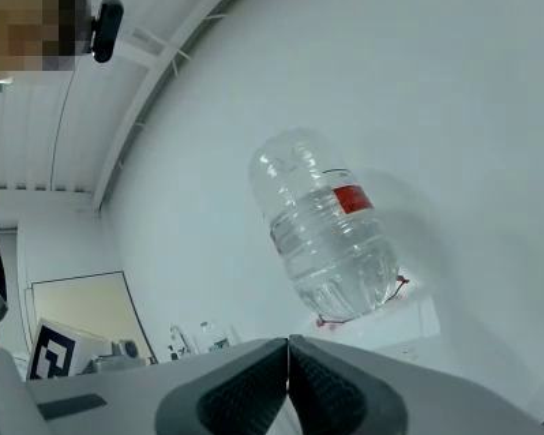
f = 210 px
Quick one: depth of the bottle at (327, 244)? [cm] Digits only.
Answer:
36.3
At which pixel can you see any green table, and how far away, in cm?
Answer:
Can't see any green table
